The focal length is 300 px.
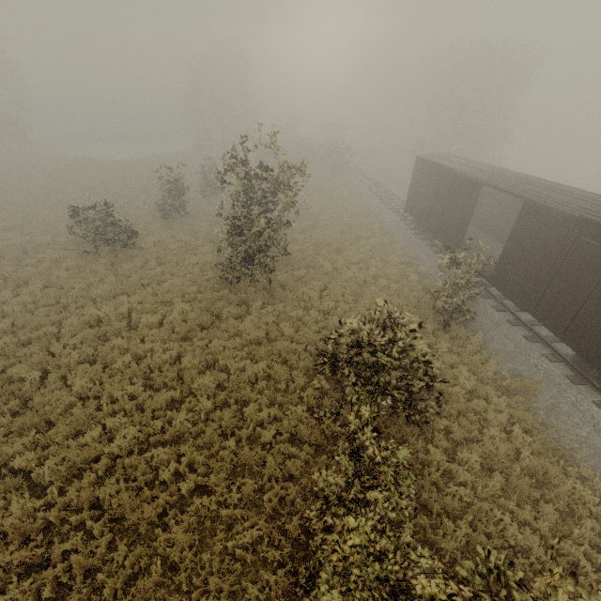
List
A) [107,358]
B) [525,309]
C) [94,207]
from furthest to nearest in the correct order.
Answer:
[94,207] → [525,309] → [107,358]

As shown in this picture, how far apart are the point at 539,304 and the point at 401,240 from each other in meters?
10.7

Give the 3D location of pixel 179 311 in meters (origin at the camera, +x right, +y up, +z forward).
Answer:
(-5.03, -0.45, 12.52)

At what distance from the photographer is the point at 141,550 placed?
6.06 metres

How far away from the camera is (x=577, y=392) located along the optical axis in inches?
375

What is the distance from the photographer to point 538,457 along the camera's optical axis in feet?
26.3

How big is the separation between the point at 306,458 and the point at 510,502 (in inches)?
190

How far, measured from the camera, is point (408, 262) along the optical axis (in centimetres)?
1817

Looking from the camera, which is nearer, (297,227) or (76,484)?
(76,484)

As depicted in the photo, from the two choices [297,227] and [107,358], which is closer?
[107,358]

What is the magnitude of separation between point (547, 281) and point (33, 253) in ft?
76.5

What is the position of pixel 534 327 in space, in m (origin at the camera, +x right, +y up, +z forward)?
(9.67, -1.10, 12.41)

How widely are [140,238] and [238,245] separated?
941 cm

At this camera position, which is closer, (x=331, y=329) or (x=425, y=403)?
(x=425, y=403)

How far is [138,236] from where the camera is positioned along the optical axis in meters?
19.5

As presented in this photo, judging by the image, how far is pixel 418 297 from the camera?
600 inches

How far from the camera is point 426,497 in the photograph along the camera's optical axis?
7113 mm

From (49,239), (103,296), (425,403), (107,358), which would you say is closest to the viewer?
(425,403)

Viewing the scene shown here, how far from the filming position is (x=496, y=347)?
1145 cm
